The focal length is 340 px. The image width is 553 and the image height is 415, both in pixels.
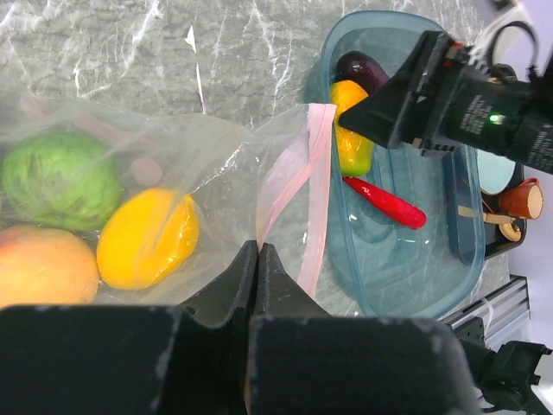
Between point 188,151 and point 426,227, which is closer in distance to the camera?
point 188,151

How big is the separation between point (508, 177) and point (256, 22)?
0.545 meters

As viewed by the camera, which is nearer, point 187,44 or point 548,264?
point 187,44

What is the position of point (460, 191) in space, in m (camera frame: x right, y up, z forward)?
(0.282, 0.028, 0.509)

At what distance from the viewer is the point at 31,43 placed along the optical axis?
0.883 feet

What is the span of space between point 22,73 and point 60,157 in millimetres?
97

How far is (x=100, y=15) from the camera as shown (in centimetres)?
29.4

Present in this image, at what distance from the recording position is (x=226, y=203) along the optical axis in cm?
35.3

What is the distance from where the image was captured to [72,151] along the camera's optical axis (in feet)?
0.777

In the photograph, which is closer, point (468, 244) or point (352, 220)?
point (352, 220)

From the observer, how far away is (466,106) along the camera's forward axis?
28.0cm

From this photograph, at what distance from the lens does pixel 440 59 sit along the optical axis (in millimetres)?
274

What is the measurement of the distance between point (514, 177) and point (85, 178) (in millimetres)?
724

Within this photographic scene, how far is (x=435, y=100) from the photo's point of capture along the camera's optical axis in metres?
0.285

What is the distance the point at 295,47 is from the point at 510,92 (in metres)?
0.235

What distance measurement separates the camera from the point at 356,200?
45.3 centimetres

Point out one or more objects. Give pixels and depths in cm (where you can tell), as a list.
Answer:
- pink zipper (298, 181)
- bag (216, 147): 34.6 cm

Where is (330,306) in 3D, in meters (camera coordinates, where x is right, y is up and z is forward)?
(0.071, -0.124, 0.432)
